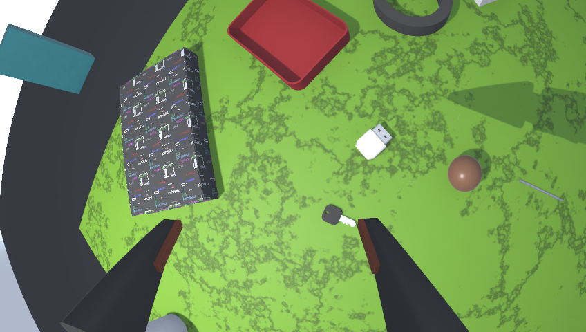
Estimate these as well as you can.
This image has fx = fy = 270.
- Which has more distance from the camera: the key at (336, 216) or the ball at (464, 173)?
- The key is farther.
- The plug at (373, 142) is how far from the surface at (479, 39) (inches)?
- Somewhere around 8.1in.
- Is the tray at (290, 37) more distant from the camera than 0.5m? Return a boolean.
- false
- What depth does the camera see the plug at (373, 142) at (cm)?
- I'd say 29.3cm.
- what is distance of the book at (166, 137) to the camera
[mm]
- It's about 356mm away.
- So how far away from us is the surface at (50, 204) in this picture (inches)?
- Depth: 72.3in.
